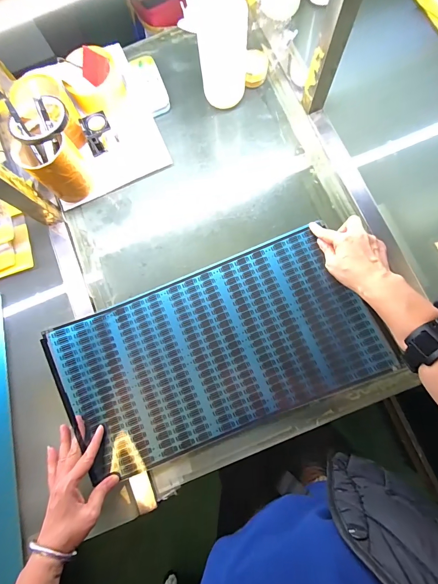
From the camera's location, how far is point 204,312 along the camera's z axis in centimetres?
46.1

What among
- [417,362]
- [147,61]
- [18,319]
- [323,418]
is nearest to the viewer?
[417,362]

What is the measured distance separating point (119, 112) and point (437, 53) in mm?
629

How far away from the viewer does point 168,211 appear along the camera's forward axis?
0.50m

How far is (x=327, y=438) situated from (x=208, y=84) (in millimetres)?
837

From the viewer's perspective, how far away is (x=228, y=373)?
1.453 feet

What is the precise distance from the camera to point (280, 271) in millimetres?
466

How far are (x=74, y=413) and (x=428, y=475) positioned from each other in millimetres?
1103

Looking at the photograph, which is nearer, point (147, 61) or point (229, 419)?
point (229, 419)

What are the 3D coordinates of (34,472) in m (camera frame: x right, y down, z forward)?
(-0.299, 0.292, 0.460)

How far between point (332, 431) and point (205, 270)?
0.58 metres

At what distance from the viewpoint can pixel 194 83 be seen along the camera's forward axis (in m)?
0.53

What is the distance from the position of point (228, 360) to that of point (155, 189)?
1.061 ft

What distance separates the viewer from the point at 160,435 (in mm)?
438

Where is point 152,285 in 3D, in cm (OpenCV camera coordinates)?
(-11.2, -1.1, 47.9)

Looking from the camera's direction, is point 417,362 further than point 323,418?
No

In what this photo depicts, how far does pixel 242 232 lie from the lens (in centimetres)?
48.0

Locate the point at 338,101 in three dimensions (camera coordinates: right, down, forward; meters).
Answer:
(0.279, -0.443, 0.660)

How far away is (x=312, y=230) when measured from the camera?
18.40 inches

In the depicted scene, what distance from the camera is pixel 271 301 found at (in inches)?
18.07

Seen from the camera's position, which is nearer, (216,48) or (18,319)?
(216,48)

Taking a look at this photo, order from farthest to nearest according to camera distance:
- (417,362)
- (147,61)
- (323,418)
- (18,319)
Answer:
(147,61) > (18,319) > (323,418) > (417,362)

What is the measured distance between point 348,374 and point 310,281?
5.95 inches
